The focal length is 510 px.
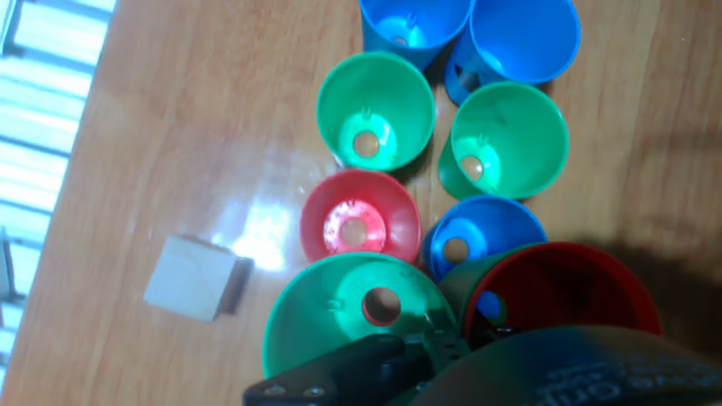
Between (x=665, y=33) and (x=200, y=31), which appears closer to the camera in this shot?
(x=200, y=31)

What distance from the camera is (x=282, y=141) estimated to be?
0.412 metres

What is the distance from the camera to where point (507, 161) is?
0.409 metres

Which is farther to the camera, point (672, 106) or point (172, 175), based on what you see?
point (672, 106)

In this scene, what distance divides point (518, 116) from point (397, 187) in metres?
0.112

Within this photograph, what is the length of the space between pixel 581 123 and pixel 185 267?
33.5 centimetres

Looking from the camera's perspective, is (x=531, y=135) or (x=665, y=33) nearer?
(x=531, y=135)

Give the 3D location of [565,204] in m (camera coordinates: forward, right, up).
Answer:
(0.426, 0.164, 0.000)

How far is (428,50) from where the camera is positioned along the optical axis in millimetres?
337

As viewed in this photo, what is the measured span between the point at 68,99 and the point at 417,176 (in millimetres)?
283

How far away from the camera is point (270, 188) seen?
408 mm

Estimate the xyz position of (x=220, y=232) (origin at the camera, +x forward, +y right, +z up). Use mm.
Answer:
(402, -116, -22)

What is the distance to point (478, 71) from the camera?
34.6cm

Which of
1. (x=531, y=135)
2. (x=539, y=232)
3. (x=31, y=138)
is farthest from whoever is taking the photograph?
(x=31, y=138)

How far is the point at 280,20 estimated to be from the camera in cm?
42.0

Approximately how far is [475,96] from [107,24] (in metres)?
0.296

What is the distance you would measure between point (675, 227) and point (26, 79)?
54.1cm

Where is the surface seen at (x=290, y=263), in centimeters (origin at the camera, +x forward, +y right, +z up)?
(40.4, -6.2, -4.6)

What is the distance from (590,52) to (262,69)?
0.278 m

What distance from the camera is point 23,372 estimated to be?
1.254 ft

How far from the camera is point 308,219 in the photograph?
33.5 cm

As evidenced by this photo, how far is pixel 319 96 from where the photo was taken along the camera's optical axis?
326mm

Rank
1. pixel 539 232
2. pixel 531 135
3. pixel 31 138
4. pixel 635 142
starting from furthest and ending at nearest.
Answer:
pixel 635 142, pixel 31 138, pixel 531 135, pixel 539 232
